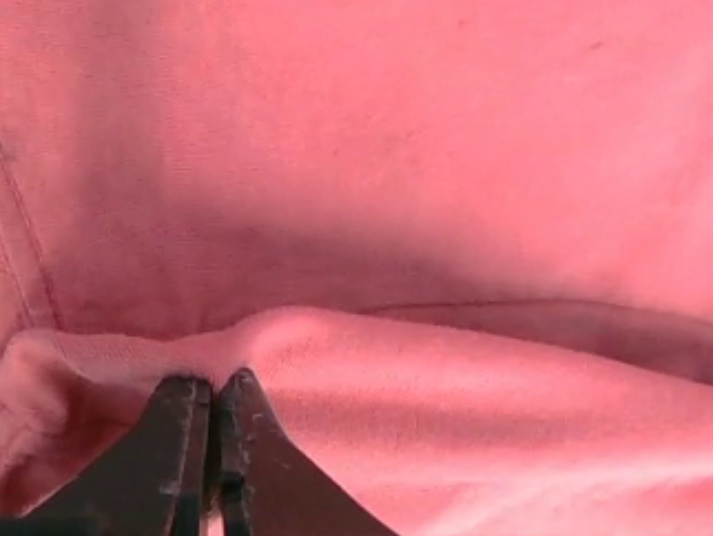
Does the gap between the lens and the spot at pixel 257,158 exceed 0.1 meters? Answer in JSON. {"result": true}
How far away does the spot at pixel 251,89 sit from the point where this was shot in meters? Answer in JSON. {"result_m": 0.172}
From the camera, how far is the spot at pixel 461,160 in meters? Answer in JSON. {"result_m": 0.195}
